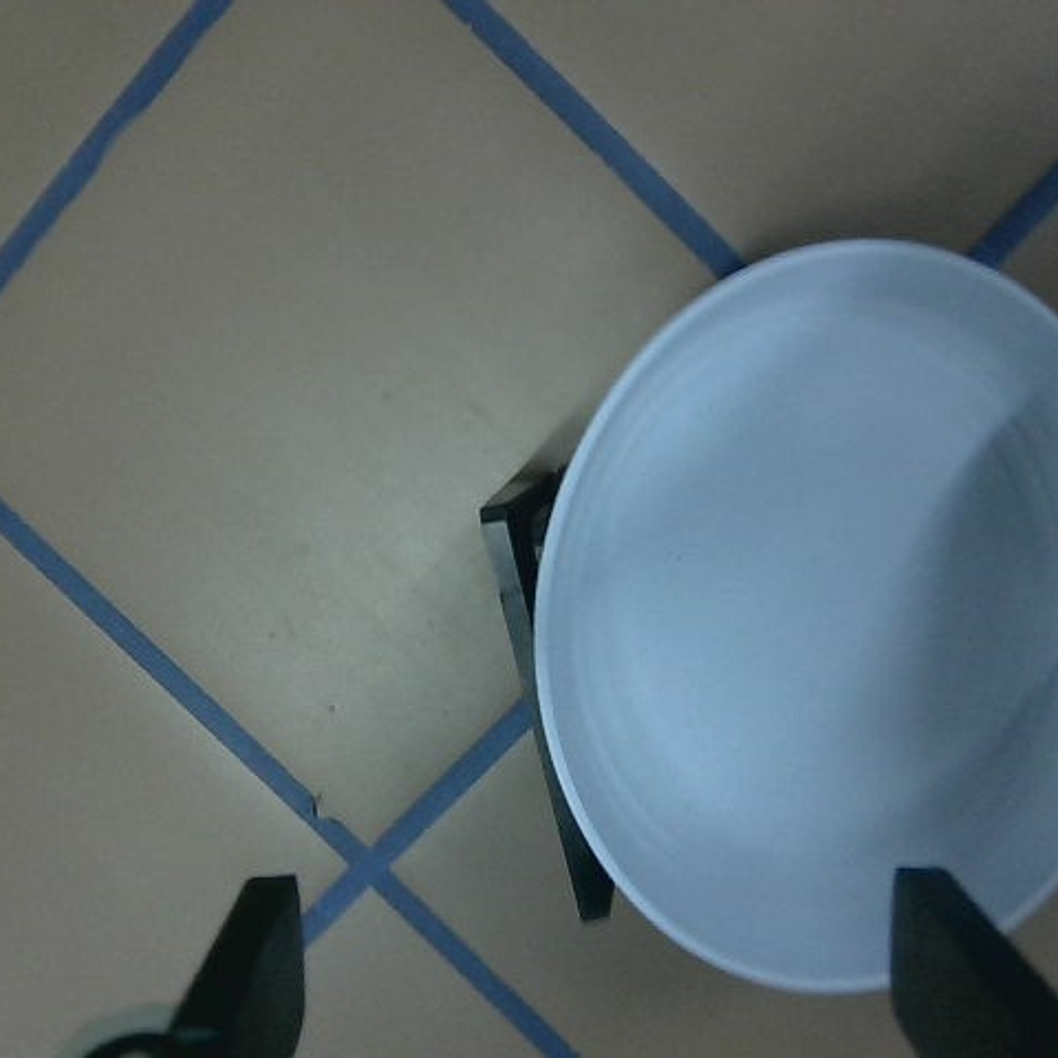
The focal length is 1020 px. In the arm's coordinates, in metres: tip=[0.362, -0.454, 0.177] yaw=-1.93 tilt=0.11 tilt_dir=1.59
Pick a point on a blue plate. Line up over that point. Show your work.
Blue plate: at (836, 616)
Where the gripper would land: (601, 660)
Error right in the image ≈ 0.070 m
Error up in the image ≈ 0.010 m
Image right, in the arm's axes = (cos(yaw), sin(yaw)) = (cos(-1.93), sin(-1.93)) = (-0.352, -0.936)
Image up, in the arm's axes = (-sin(yaw), cos(yaw)) = (0.936, -0.352)
Move = error right * image right + error up * image up = 0.070 * (-0.352, -0.936) + 0.010 * (0.936, -0.352) = (-0.015, -0.069) m
Goal = tip + move = (0.362, -0.454) + (-0.015, -0.069) = (0.347, -0.523) m
Distance to move = sqrt((-0.015)^2 + (-0.069)^2) = 0.071 m
Lined up to begin with (within 0.02 m)? 0.071 >= 0.02, so no
